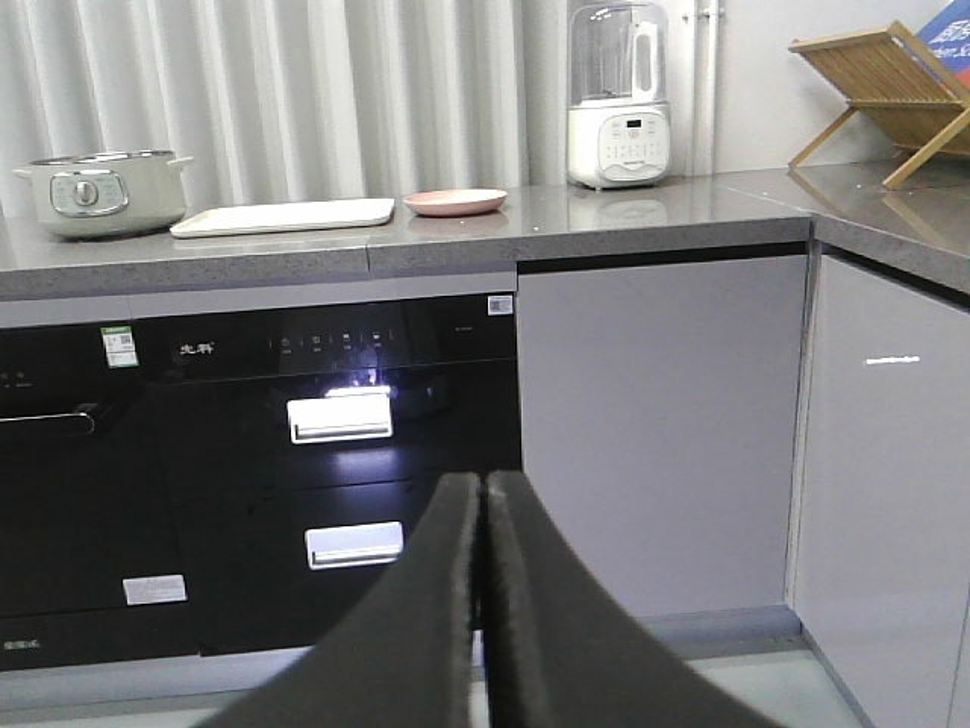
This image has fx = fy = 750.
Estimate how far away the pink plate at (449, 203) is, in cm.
139.7
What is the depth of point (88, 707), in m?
1.402
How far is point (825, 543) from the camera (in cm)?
123.3
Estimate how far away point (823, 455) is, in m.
1.214
